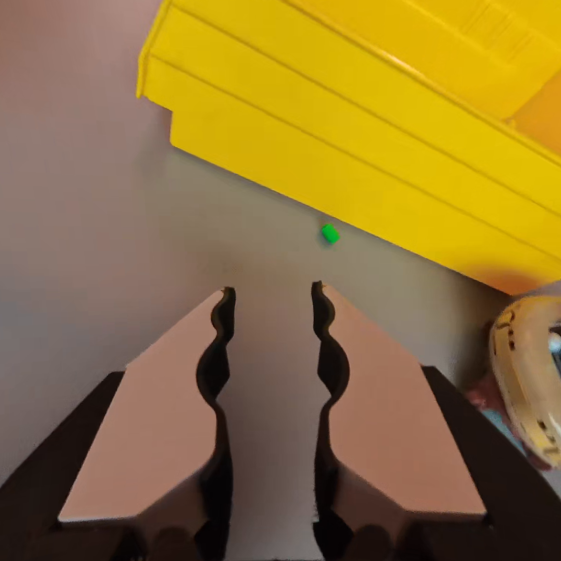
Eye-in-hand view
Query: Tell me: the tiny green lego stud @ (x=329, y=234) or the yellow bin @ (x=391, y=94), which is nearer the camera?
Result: The yellow bin.
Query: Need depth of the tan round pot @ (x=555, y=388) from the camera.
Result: 187 millimetres.
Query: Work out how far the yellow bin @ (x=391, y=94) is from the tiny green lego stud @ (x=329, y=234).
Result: 83 millimetres.
